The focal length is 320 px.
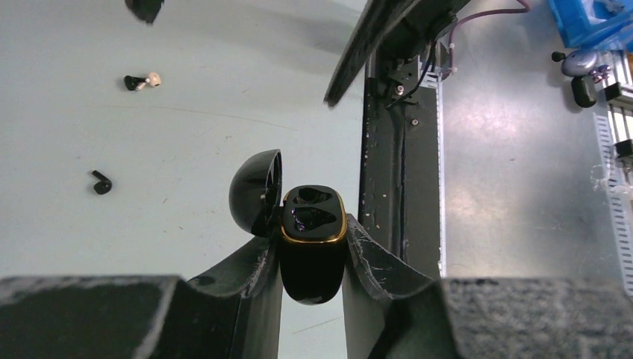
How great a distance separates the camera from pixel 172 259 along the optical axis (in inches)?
14.35

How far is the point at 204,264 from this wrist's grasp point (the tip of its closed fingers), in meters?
0.270

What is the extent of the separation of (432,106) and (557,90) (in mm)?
289

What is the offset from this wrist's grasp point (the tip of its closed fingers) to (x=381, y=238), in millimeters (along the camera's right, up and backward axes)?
(86, -59, -283)

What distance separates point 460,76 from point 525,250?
0.300 meters

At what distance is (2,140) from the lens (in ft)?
1.153

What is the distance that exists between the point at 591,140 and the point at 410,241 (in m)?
0.437

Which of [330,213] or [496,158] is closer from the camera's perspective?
[330,213]

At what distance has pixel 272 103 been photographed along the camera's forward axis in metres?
0.446

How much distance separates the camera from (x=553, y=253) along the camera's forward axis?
0.498 metres

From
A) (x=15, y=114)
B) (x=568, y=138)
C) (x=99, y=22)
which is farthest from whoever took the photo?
(x=568, y=138)

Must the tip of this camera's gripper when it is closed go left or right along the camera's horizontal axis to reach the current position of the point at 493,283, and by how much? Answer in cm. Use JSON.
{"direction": "right", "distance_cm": 2.0}

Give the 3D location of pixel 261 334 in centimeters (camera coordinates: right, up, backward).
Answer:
(-1.4, -3.9, -8.0)

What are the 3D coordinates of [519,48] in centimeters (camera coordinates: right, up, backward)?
(38.0, 24.9, -60.3)

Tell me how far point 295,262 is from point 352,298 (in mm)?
20

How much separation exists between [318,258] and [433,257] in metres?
0.387

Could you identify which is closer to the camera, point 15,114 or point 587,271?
point 15,114

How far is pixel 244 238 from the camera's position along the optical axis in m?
0.391

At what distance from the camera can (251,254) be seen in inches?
3.71

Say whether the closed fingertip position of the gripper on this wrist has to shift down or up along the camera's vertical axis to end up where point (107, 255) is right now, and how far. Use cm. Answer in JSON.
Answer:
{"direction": "down", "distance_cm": 6.3}

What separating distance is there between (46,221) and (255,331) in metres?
0.387

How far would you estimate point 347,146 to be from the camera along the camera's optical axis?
0.458m

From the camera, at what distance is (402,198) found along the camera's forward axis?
1.496 ft

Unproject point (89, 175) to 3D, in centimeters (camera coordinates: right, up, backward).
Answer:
(-26.2, 0.5, -36.4)

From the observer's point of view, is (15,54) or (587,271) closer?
(15,54)

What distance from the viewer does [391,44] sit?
0.486m

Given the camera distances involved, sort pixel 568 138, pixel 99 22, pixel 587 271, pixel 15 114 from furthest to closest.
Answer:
1. pixel 568 138
2. pixel 587 271
3. pixel 99 22
4. pixel 15 114
